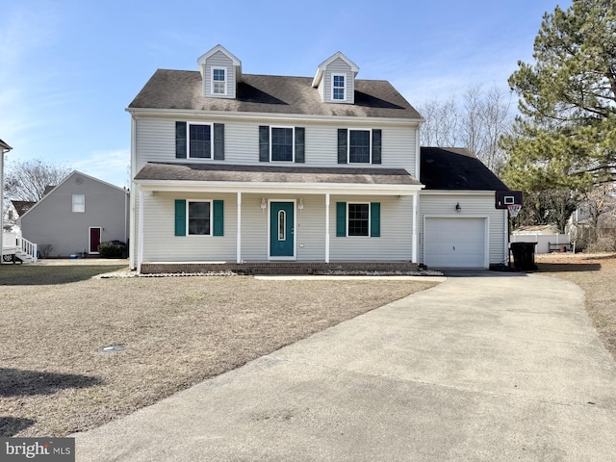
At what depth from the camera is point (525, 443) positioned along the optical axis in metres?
3.17

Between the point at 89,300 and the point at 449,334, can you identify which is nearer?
the point at 449,334

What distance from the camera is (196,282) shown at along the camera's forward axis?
479 inches

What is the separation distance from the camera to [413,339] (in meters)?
6.06

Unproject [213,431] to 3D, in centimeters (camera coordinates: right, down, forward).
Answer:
(-71, 150, 327)

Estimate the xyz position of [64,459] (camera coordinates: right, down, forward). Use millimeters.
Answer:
(-1618, 1516, 2902)

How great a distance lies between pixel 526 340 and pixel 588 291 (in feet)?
20.5

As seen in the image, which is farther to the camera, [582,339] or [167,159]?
[167,159]

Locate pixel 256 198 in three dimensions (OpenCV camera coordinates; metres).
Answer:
(-1.86, -1.16, 15.77)

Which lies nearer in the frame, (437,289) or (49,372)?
(49,372)

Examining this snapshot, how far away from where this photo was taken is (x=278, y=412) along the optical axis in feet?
11.9

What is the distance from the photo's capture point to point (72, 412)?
11.5 ft

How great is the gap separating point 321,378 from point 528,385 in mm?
2053

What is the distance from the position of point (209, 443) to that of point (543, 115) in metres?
19.9

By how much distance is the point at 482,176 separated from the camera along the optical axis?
18.5 metres

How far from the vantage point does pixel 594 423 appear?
11.5ft

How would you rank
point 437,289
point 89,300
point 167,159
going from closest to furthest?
point 89,300 → point 437,289 → point 167,159

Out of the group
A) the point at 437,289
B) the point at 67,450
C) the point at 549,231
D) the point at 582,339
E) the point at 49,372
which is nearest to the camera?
the point at 67,450

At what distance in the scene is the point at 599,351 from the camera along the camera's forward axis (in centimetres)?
558

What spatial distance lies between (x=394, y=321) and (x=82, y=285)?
862 cm

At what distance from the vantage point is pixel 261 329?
649 centimetres

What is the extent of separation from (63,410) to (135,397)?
21.9 inches

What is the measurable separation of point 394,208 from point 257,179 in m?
5.34
